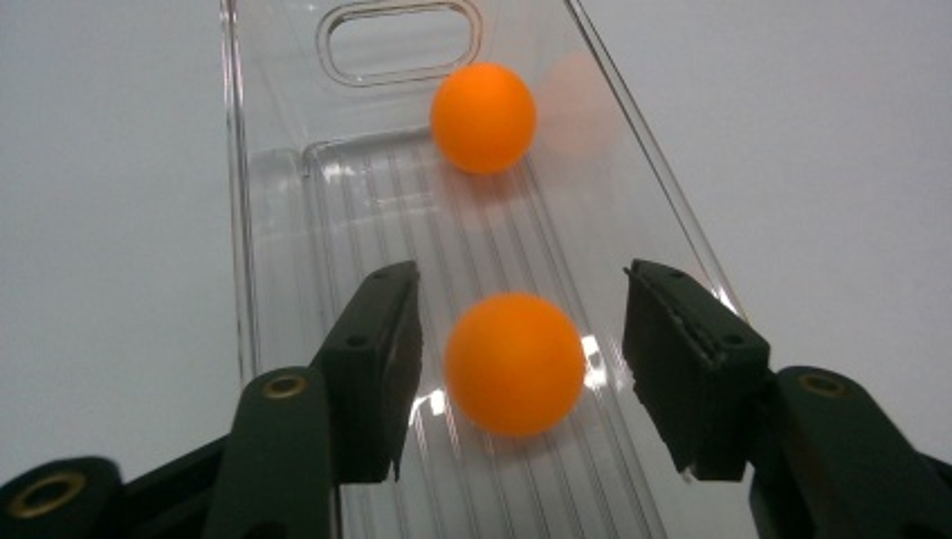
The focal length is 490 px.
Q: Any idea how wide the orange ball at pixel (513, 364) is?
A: 0.040 metres.
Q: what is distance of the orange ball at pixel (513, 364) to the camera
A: 0.132 metres.
